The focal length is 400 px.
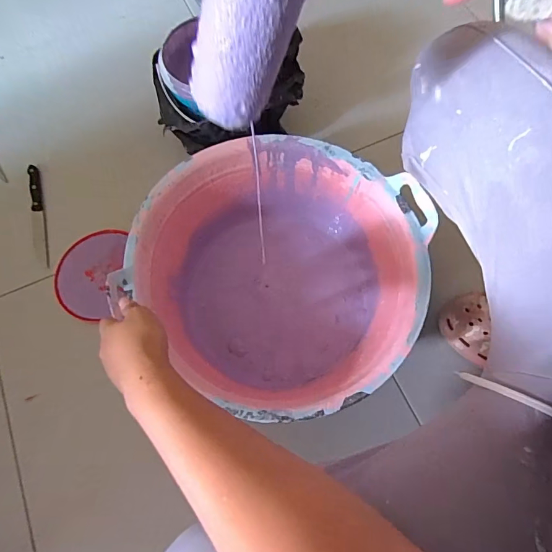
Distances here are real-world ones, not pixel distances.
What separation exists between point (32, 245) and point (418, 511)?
763 millimetres

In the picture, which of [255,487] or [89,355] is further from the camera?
[89,355]

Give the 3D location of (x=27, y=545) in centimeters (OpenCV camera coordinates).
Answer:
(-34.9, 37.8, 56.7)

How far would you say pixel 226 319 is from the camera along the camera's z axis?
0.700 m

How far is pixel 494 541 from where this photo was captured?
0.277m

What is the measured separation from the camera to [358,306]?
2.267 feet

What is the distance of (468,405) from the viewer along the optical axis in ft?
1.138

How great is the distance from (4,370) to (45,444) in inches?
6.15

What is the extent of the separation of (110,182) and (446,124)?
30.54 inches

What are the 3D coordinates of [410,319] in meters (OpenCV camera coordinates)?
(0.179, 0.058, 0.536)

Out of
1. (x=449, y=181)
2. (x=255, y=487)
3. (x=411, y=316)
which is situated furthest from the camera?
(x=411, y=316)

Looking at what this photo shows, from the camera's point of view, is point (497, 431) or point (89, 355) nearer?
point (497, 431)

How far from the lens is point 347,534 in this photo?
0.227 m

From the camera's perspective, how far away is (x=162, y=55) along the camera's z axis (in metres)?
0.671

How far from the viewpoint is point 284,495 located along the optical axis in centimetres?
24.4

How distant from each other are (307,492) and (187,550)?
12.2 cm

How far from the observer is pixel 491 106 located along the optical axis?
1.295 ft

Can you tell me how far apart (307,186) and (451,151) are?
0.975ft

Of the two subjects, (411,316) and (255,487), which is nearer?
(255,487)

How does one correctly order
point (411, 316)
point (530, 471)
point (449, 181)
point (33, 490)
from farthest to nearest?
point (33, 490) > point (411, 316) > point (449, 181) > point (530, 471)

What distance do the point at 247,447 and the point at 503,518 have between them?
0.188m

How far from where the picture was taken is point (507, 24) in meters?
0.397

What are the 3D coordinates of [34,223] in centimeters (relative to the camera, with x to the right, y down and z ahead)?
(-46.3, -10.1, 77.4)
